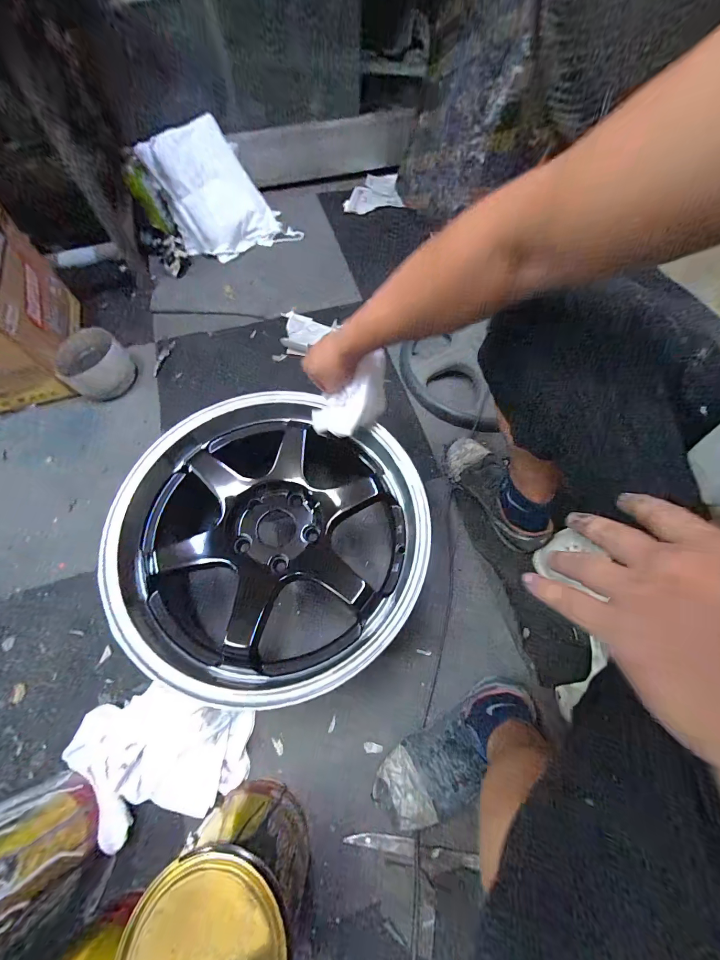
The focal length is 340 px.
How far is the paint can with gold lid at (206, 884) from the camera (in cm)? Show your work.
Opposite edges: (125, 925), (300, 923)
True size: about 21.2 cm
Size in the image = sqrt((300 - 125)^2 + (925 - 923)^2) = 175 px
Depth = focal length * true size / size in the image = 340 * 21.2 / 175 = 41.2 cm
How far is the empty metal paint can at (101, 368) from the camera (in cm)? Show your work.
Opposite edges: (67, 338), (124, 395)
True size: about 19.2 cm
Size in the image = sqrt((124 - 67)^2 + (395 - 338)^2) = 81 px
Depth = focal length * true size / size in the image = 340 * 19.2 / 81 = 80.6 cm
